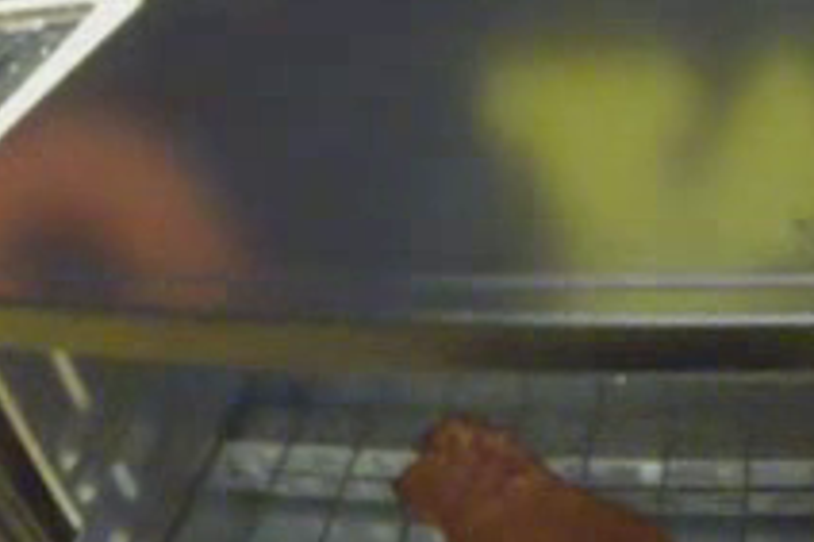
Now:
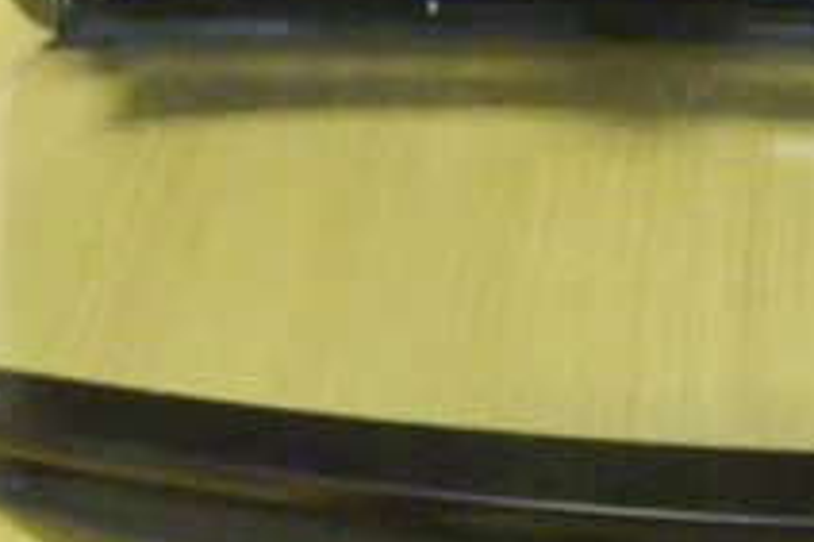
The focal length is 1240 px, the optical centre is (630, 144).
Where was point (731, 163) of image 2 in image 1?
out of view
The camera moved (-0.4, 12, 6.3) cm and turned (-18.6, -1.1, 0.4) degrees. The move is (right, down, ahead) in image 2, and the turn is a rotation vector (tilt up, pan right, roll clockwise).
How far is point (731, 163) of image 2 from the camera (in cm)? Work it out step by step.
Match in image 1: out of view, so can't triangulate
Depth by eye ≈ 28.5 cm
